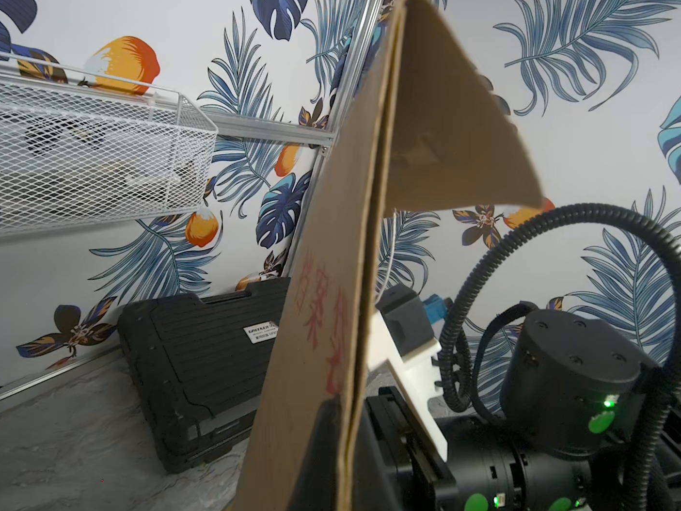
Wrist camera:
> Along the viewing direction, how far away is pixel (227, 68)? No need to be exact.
Around 0.52 m.
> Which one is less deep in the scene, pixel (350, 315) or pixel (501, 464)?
That would be pixel (350, 315).
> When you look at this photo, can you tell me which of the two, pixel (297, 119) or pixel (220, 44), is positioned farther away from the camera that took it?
Pixel (297, 119), by depth.
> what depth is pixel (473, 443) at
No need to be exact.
About 0.21 m from the camera.
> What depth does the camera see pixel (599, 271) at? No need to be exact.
0.60 m.
